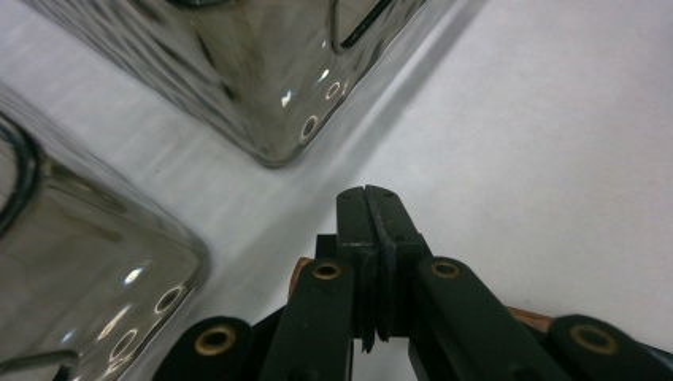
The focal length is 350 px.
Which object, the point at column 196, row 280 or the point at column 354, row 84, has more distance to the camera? the point at column 354, row 84
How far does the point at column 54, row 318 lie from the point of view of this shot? 0.066 m
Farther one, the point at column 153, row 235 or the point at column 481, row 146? the point at column 481, row 146
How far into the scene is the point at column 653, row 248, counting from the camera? 0.121 m
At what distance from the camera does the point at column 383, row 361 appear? 0.103 m
